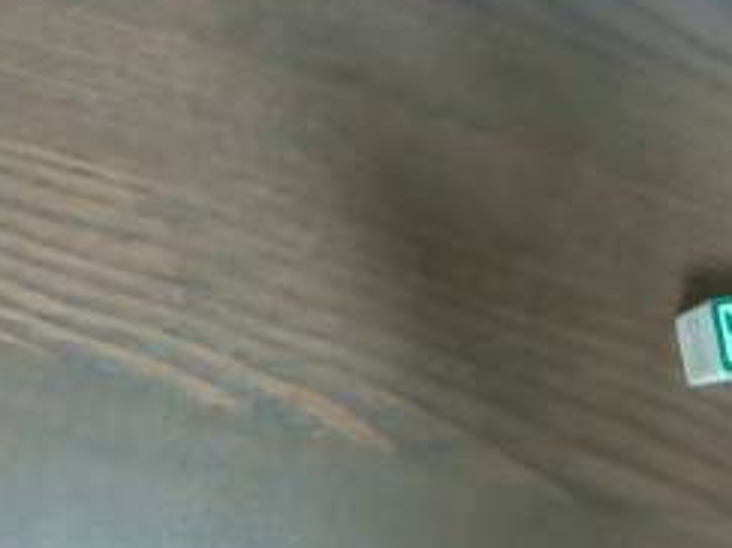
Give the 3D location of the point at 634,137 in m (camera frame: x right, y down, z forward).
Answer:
(0.117, -0.059, 0.434)

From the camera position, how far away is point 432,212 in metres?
0.412

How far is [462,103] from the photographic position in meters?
0.427

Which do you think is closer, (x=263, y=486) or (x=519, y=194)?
(x=263, y=486)

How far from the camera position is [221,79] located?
1.362ft

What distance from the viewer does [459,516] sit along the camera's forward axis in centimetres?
37.9

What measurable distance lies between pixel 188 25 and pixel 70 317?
0.133m

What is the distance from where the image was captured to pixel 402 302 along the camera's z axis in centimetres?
39.9

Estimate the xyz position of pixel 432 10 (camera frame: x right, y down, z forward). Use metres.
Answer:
(0.029, -0.114, 0.437)

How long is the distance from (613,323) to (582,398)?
35 millimetres

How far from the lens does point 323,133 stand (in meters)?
0.415

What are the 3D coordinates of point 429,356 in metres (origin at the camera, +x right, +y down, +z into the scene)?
(0.025, 0.034, 0.395)

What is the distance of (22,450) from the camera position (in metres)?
0.364

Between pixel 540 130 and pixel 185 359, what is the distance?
0.180 m

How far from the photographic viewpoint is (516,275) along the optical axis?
1.343ft

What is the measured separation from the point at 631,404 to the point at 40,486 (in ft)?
0.774

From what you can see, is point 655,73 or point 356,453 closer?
point 356,453

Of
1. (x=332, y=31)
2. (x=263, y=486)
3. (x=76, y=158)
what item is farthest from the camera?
(x=332, y=31)

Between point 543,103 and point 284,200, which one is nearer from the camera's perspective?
point 284,200

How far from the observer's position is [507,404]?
0.394 metres

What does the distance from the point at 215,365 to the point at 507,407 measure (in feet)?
0.387

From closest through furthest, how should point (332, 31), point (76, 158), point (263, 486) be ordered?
point (263, 486) → point (76, 158) → point (332, 31)

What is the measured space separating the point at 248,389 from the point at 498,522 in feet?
0.366
